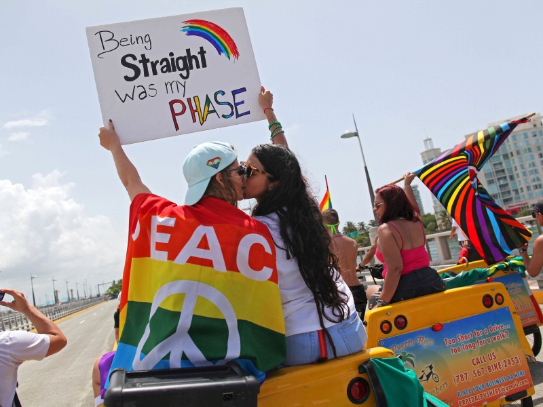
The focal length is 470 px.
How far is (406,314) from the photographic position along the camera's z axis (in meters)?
3.57

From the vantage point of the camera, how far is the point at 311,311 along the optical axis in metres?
2.19

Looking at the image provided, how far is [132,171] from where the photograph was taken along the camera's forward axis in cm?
259

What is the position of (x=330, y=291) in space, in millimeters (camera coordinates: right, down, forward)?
(281, 416, 2207)

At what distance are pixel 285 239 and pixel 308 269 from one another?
18 centimetres

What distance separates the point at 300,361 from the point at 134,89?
2.10 meters

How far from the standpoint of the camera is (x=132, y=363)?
185 cm

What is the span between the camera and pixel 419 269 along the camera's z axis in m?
4.04

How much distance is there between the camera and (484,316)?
3646 millimetres

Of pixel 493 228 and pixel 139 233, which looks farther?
pixel 493 228

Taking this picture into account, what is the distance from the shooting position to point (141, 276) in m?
1.95

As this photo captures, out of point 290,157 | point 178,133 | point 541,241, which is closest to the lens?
point 290,157

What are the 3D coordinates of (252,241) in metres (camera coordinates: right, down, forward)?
(-0.08, 0.16, 2.02)

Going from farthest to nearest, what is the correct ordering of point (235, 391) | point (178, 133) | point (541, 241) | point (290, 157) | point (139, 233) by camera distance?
point (541, 241), point (178, 133), point (290, 157), point (139, 233), point (235, 391)

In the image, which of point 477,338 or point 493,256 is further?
point 493,256

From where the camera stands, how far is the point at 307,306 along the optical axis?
220 centimetres

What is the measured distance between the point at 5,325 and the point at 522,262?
33141mm

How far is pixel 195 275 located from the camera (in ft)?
6.22

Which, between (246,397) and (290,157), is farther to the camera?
(290,157)

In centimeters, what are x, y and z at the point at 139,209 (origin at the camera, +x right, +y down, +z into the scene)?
(-59, 3, 209)

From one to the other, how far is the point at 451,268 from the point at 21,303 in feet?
14.5

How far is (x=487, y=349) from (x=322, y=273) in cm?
212

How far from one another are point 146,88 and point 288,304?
6.15ft
